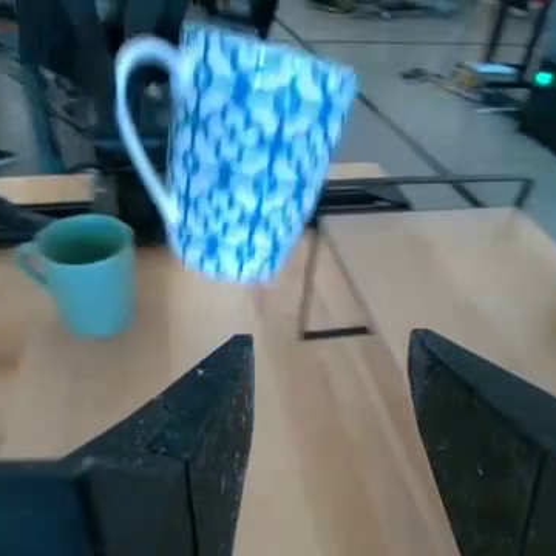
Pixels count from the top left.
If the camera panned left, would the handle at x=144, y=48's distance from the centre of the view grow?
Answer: No.
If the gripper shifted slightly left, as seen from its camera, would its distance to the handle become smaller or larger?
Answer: Smaller.
